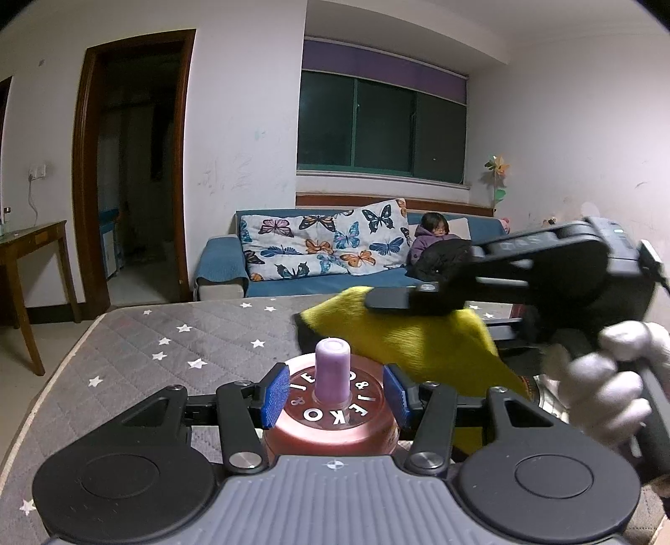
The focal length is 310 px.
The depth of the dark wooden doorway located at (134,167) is 308 centimeters.
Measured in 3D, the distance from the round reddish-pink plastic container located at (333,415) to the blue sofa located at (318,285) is 161 centimeters.
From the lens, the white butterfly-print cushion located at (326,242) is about 200 centimeters away.
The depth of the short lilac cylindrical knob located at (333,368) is 12 centimeters.
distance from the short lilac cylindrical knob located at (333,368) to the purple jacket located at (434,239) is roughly 206 centimeters
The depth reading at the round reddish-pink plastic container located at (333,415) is 12 centimeters.
